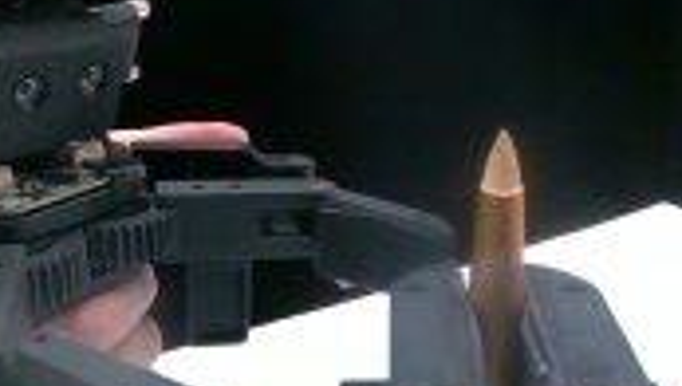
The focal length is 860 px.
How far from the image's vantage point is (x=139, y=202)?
0.240m

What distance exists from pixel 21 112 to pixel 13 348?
0.262ft

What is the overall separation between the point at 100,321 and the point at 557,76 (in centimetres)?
134.8

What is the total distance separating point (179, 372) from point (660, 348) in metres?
0.280

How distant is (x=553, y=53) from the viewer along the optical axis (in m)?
1.467

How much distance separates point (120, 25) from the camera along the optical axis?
0.237 m

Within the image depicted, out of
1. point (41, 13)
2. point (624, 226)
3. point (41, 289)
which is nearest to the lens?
point (41, 289)

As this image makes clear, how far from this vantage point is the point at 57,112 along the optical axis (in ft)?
0.763

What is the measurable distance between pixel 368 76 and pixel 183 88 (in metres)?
0.285

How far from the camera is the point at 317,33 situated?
1306 mm

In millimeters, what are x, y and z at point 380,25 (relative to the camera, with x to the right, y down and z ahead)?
(64, -252, 1339)

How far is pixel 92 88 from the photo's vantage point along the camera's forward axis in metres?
0.239

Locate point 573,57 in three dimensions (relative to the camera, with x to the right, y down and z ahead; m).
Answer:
(0.406, -0.234, 1.488)

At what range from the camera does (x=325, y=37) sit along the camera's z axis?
1310mm

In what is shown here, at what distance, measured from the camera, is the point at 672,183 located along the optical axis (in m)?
1.599

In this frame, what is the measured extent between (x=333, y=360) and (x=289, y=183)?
0.883 ft

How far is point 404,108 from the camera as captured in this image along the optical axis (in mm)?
1386

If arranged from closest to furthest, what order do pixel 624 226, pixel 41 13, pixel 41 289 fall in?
pixel 41 289
pixel 41 13
pixel 624 226

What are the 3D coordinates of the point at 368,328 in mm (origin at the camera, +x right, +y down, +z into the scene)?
(18, 85, 529)

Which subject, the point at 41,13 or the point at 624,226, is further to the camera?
the point at 624,226
